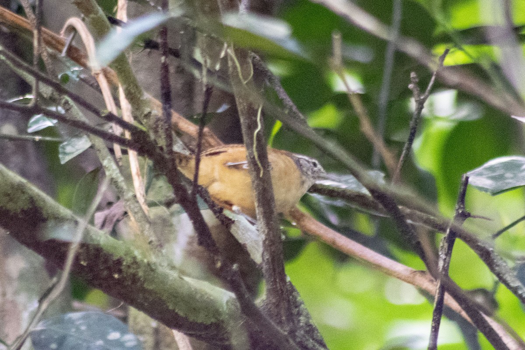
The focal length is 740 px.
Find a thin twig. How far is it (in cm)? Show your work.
Pixel: (165, 86)
Opposite edges: (163, 0), (168, 152)
Apparent size = sqrt((168 - 163)^2 + (152 - 0)^2) = 152 px
Physical size ≈ 9.1 cm
Distance from the camera = focal length * physical size / apparent size = 740 * 9.1 / 152 = 44.3 cm
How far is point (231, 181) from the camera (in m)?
0.759
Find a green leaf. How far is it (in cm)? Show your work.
Pixel: (126, 36)
Opposite edges: (96, 57), (178, 14)
Apparent size = sqrt((178 - 96)^2 + (57 - 14)^2) = 93 px
Physical size ≈ 5.0 cm
Distance from the camera = focal length * physical size / apparent size = 740 * 5.0 / 93 = 39.8 cm
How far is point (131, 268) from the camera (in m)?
0.479
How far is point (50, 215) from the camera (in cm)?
46.0
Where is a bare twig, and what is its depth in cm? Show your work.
Pixel: (260, 189)
Opposite edges: (238, 50), (284, 327)
Apparent size = sqrt((284 - 238)^2 + (327 - 50)^2) = 281 px
Physical size ≈ 19.4 cm
Distance from the camera = focal length * physical size / apparent size = 740 * 19.4 / 281 = 51.1 cm
